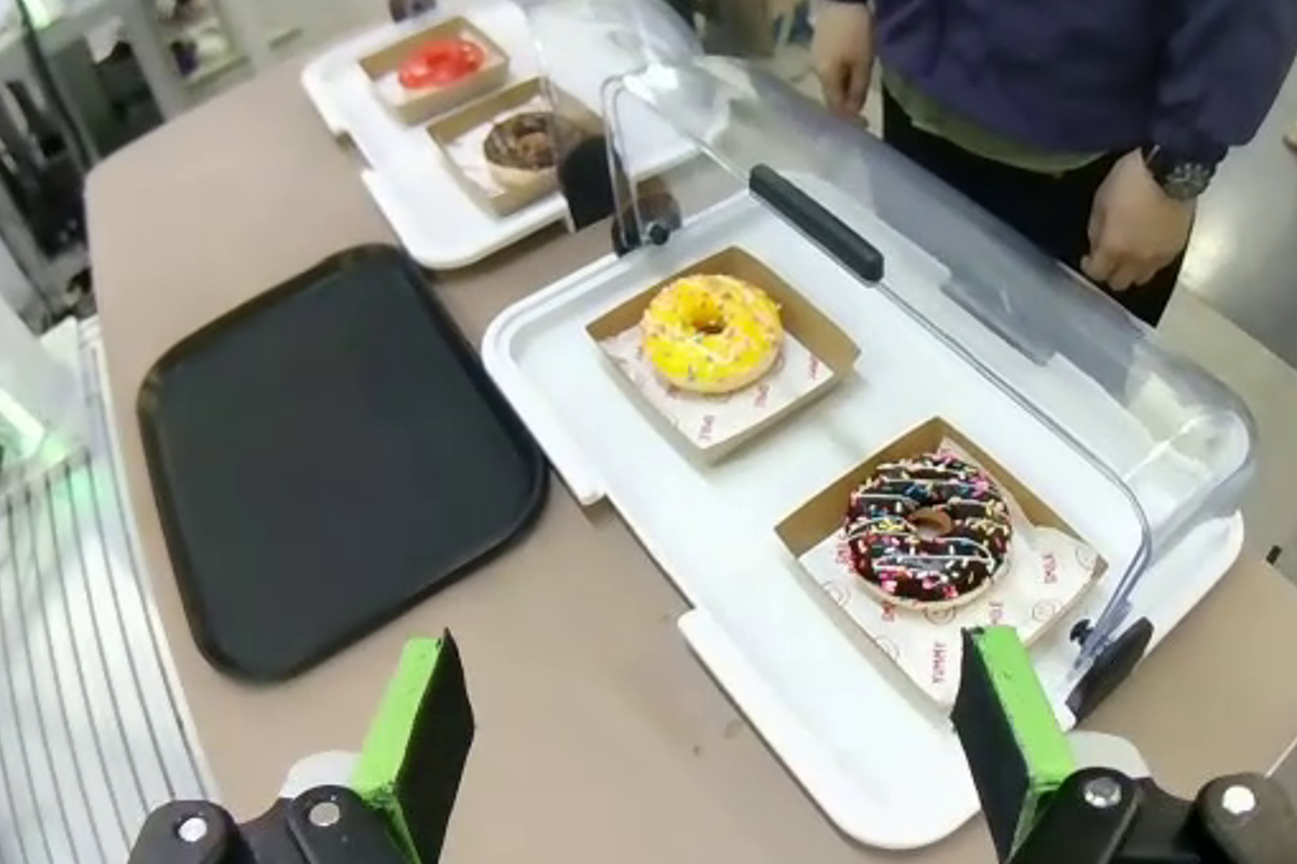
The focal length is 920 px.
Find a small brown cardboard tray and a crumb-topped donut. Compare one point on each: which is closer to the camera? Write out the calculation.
Small brown cardboard tray: at (816, 352), depth: about 61.8 cm
Crumb-topped donut: at (931, 521), depth: about 50.9 cm
Depths: 50.9 < 61.8
Closer to the camera: crumb-topped donut
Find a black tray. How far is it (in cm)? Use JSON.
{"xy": [342, 462], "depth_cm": 59.0}
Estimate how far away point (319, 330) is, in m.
0.68
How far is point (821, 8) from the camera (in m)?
0.98
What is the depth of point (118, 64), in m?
2.35
